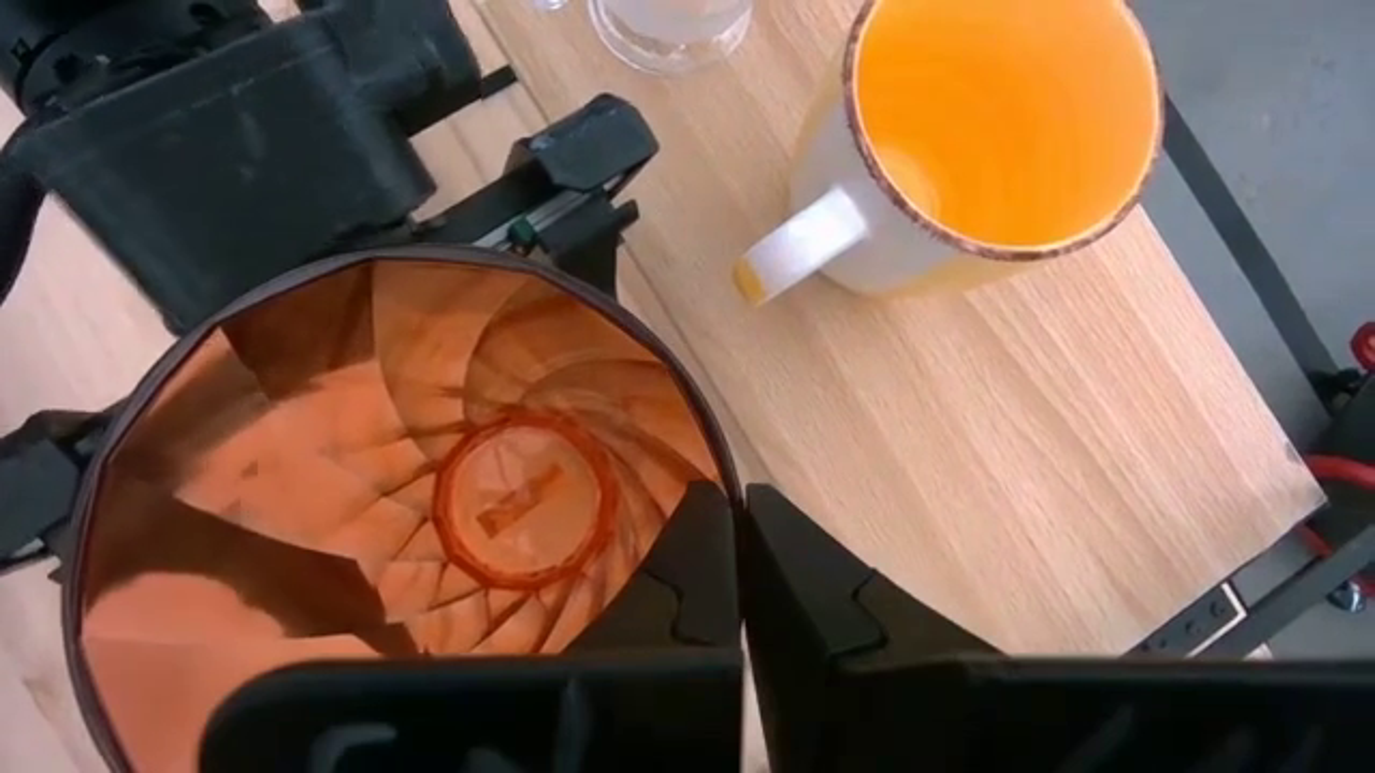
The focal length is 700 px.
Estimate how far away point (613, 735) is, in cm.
3.7
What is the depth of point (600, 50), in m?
0.279
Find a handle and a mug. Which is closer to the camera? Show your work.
Handle: at (828, 226), depth ~ 18.4 cm
Mug: at (980, 140), depth ~ 21.5 cm
Compare the depths: 18.4 < 21.5
Closer to the camera: handle
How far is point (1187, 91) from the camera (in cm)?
146.1
